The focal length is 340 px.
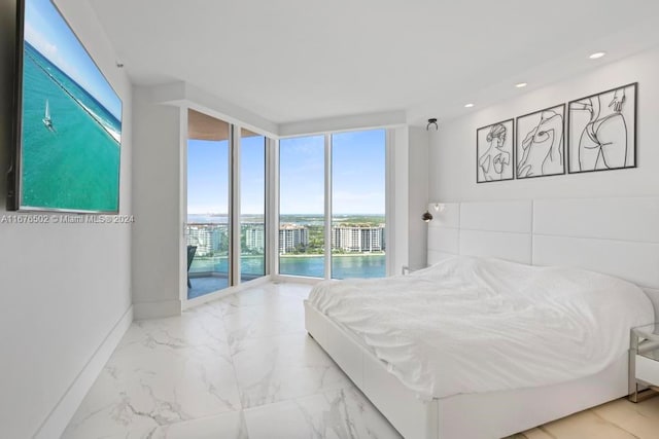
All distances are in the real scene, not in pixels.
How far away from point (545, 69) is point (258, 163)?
12.9ft

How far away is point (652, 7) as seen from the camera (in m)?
2.07

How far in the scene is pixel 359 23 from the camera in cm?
238

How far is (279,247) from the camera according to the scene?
5.72 m

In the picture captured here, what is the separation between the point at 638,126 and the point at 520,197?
105 centimetres

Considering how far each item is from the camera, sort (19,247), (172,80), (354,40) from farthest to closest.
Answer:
(172,80) > (354,40) > (19,247)

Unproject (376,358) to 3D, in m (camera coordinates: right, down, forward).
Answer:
(0.28, 0.82, 1.97)

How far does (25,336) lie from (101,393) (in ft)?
3.13

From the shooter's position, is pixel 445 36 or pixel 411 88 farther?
pixel 411 88

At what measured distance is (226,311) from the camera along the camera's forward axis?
156 inches

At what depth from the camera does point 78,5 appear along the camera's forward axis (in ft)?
6.81

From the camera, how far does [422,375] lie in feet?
5.21

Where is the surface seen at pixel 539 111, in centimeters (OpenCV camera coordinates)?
(193, -100, 310)

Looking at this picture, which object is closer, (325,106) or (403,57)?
(403,57)

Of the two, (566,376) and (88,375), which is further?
(88,375)

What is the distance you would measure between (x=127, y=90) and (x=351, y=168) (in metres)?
3.11

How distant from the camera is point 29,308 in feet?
4.90

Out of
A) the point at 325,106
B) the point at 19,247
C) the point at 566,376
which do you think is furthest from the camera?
the point at 325,106

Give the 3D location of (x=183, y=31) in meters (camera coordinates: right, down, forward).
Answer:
(-1.09, -1.41, 2.51)

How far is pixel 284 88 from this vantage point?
3654 mm

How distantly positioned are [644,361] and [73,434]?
3.27 meters

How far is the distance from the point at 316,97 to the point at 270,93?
534 millimetres

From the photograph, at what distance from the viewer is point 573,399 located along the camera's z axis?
6.24ft
